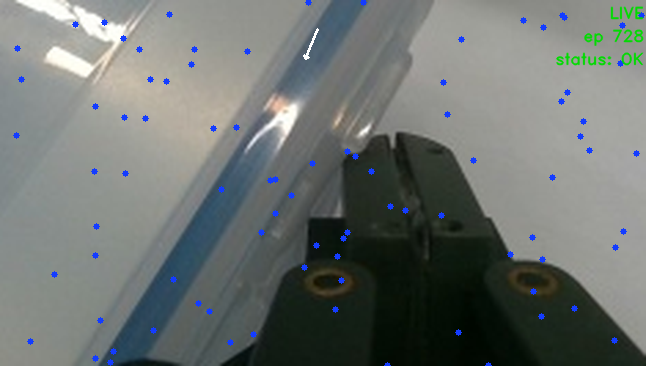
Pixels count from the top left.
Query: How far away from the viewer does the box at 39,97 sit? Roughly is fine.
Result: 157 millimetres
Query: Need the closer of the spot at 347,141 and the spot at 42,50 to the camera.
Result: the spot at 347,141
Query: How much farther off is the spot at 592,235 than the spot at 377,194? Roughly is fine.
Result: 52 millimetres
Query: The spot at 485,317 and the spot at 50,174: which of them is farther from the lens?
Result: the spot at 50,174
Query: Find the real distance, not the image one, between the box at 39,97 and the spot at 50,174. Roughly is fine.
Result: 24 millimetres
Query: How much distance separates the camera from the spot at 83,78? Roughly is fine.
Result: 159 millimetres
